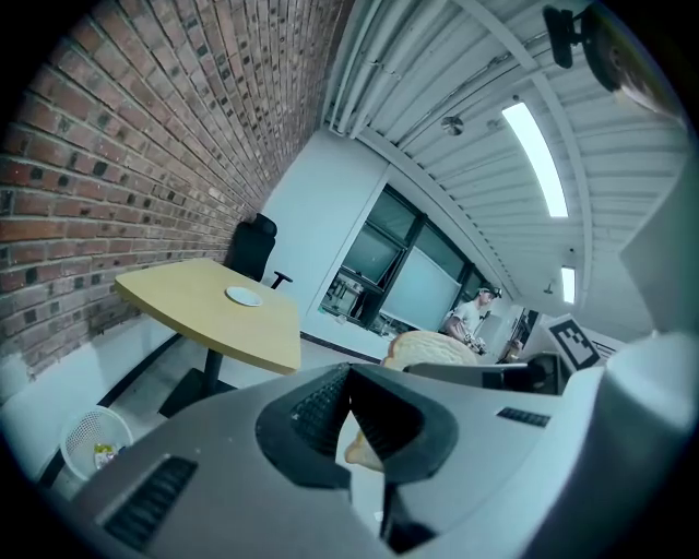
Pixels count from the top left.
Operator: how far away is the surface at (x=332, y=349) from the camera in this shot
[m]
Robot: 2.33
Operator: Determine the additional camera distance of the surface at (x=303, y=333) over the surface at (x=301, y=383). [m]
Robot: 2.10
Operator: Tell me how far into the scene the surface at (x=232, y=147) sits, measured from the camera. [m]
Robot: 0.66
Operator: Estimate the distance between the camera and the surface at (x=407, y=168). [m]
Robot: 2.03
